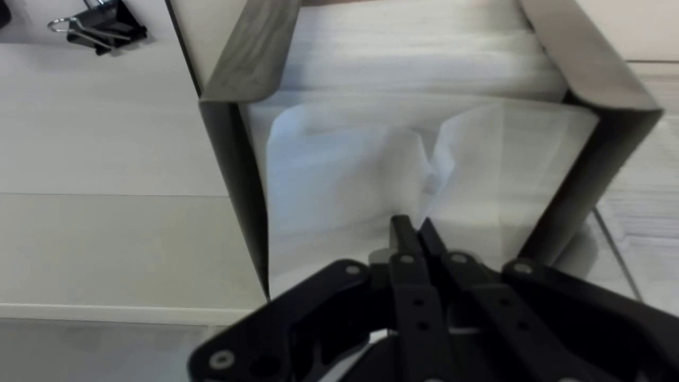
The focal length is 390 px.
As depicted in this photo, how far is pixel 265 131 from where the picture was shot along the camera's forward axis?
136 millimetres

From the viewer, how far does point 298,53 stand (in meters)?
0.153

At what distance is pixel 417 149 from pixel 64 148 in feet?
0.872

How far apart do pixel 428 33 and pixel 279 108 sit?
0.076 m

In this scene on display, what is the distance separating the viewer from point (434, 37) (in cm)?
16.0

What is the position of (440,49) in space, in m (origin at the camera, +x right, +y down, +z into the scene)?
(0.039, -0.056, 0.151)

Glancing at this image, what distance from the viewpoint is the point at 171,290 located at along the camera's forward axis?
0.261m

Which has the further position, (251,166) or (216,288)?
(216,288)

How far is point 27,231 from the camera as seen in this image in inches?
11.66

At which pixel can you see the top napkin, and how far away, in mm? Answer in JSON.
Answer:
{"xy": [340, 180], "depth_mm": 156}

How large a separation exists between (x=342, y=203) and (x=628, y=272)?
0.106 metres

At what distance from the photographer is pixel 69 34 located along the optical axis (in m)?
0.197

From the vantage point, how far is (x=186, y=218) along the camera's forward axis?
0.300 metres

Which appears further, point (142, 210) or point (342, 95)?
point (142, 210)

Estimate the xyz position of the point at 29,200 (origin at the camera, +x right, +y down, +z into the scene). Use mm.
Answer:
(-253, 6, 316)

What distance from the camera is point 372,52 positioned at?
0.152m

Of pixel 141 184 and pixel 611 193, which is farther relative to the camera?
pixel 141 184

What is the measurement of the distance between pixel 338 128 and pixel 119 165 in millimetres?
223
